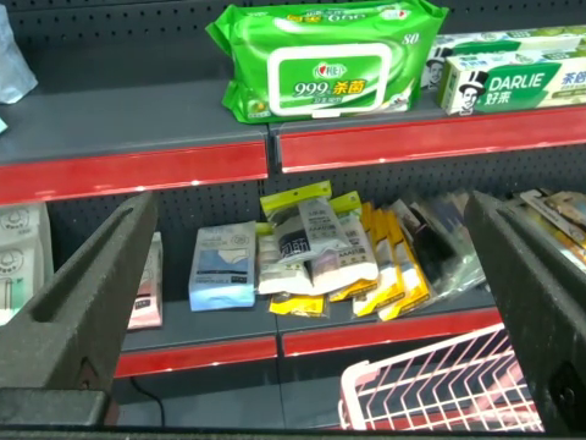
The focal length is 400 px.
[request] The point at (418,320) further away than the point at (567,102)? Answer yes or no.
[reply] yes
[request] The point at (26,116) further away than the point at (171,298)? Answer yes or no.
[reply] no
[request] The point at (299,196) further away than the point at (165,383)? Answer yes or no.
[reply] no
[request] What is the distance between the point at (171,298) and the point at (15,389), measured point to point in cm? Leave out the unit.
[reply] 72.6
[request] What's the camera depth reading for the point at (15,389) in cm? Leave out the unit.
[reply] 6.1
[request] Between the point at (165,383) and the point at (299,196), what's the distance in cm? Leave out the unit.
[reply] 62.3
